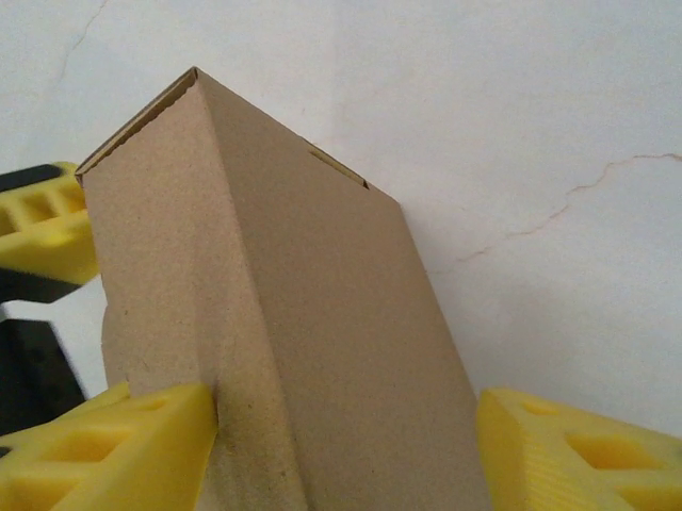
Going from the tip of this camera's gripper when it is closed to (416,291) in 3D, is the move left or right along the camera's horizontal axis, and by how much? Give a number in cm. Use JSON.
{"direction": "right", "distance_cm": 3.5}

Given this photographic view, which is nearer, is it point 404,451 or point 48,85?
point 404,451

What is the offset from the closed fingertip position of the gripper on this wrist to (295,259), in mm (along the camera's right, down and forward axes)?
(-13, -33, 16)

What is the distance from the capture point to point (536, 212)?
0.701ft

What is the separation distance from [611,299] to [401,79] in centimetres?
16.6

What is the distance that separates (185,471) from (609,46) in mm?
256

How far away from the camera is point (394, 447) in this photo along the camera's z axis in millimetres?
114

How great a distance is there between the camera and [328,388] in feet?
0.324

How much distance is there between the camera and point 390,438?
0.372 feet

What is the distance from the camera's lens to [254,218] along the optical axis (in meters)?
0.100

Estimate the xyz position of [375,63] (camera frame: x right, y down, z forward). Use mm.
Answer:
(23, -120, 259)

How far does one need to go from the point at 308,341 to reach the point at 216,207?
1.49 inches

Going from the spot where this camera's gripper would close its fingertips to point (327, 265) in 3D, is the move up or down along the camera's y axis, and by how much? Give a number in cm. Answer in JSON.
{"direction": "up", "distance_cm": 3.1}

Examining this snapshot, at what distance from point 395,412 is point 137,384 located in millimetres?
71

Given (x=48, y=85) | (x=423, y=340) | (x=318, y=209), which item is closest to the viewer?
(x=318, y=209)

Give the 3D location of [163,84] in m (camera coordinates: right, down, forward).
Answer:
(-0.140, -0.136, 0.331)

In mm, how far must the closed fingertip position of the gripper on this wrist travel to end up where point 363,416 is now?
16

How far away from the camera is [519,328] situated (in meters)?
0.211

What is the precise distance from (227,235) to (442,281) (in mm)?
158

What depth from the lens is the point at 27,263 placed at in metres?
0.134

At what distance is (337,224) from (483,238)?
110 mm

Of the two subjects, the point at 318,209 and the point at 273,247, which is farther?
the point at 318,209

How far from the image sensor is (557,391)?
201 mm

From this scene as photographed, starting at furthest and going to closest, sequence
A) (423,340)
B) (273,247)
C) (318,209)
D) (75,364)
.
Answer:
(75,364) → (423,340) → (318,209) → (273,247)

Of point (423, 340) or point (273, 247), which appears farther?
point (423, 340)

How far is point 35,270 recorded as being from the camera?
0.462ft

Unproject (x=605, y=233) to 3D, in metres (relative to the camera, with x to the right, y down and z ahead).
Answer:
(0.129, -0.011, 0.200)
